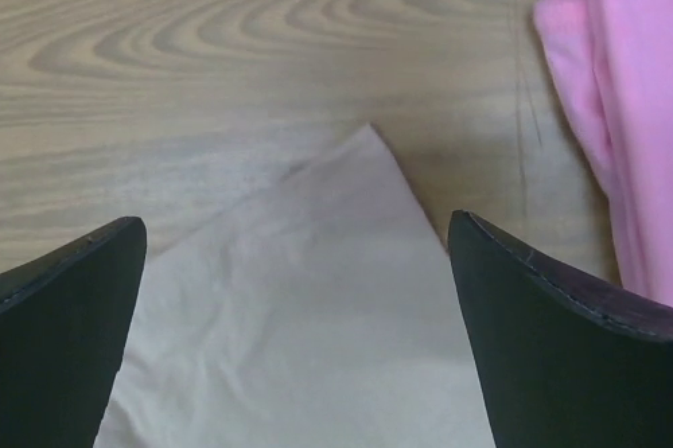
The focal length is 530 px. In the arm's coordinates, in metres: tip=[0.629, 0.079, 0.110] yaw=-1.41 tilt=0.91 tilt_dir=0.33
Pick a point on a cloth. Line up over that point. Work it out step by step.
Cloth: at (641, 35)
Going straight down, the gripper lands at: (338, 206)
Error right in the picture ≈ 0.102 m
Error up in the picture ≈ 0.056 m
Picture right, in the arm's axes = (cos(yaw), sin(yaw)) = (cos(-1.41), sin(-1.41)) = (0.160, -0.987)
Picture up, in the arm's axes = (-sin(yaw), cos(yaw)) = (0.987, 0.160)
Move = error right · picture right + error up · picture up = 0.102 · (0.160, -0.987) + 0.056 · (0.987, 0.160) = (0.072, -0.092) m
Target = tip + move = (0.629, 0.079) + (0.072, -0.092) = (0.701, -0.013) m
Distance to move = √(0.072² + (-0.092)²) = 0.117 m
Lined up before moving (within 0.02 m)? 0.117 ≥ 0.02, so no
